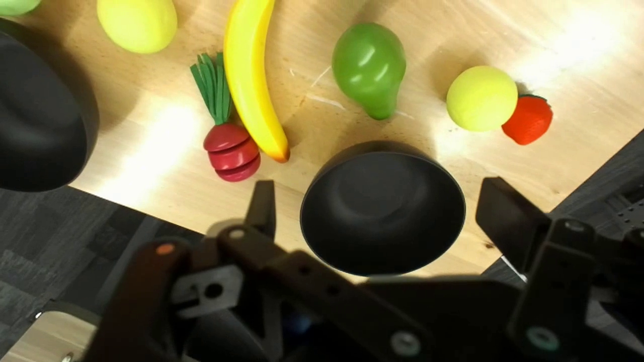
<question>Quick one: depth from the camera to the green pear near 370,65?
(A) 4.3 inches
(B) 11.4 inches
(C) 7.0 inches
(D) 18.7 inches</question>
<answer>B</answer>
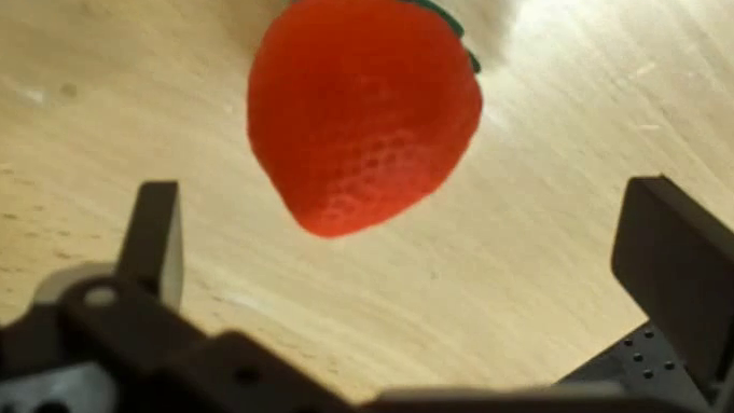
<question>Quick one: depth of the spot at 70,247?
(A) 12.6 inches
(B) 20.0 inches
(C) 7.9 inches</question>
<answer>C</answer>
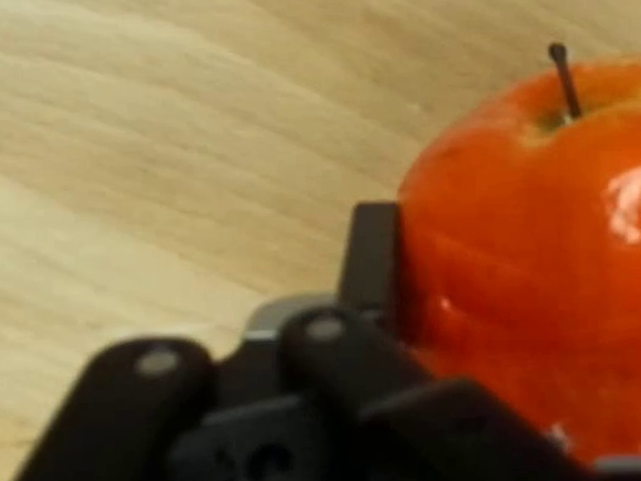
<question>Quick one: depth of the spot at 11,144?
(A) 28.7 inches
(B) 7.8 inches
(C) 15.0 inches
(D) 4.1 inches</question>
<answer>B</answer>
